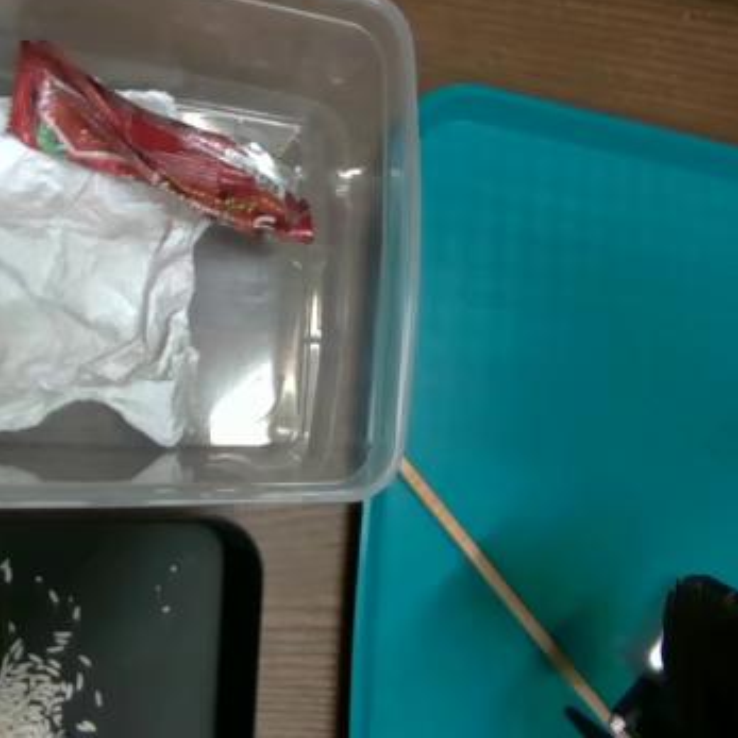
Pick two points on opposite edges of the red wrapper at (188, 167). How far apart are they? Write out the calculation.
True size ~ 13.2 cm
Opposite edges: (14, 82), (312, 229)
Size in the image = sqrt((312 - 14)**2 + (229 - 82)**2) = 332 px
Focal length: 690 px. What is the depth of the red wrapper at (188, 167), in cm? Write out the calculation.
Distance from the camera = focal length * true size / size in the image = 690 * 13.2 / 332 = 27.4 cm
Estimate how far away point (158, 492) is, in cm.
25.1
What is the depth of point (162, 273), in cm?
28.8
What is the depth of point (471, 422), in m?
0.365
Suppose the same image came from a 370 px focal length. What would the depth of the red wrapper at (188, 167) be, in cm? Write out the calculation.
Distance from the camera = focal length * true size / size in the image = 370 * 13.2 / 332 = 14.7 cm
